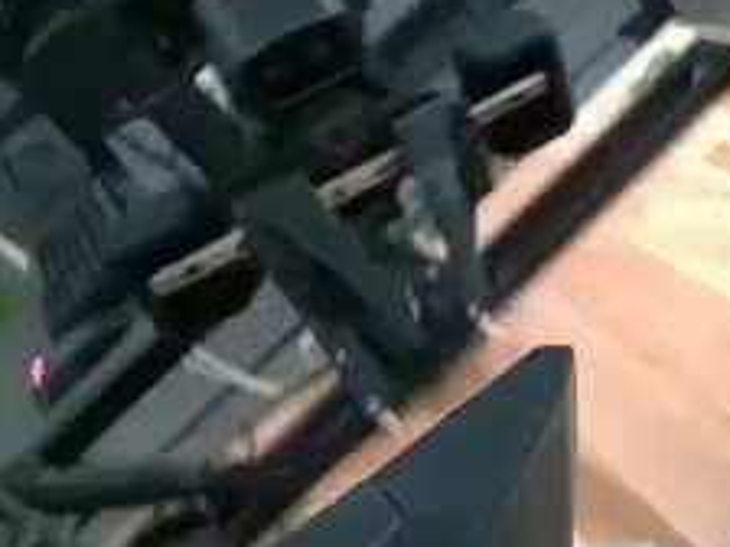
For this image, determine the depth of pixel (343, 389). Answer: ~0.944 metres
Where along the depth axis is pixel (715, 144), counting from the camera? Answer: ~0.841 metres
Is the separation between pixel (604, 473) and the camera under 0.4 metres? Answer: no
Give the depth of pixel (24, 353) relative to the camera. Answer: ~1.400 metres
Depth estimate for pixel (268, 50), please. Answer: ~0.449 metres
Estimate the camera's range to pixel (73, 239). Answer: ~1.621 metres
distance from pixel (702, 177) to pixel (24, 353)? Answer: ~0.892 metres
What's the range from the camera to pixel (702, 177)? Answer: ~0.822 metres
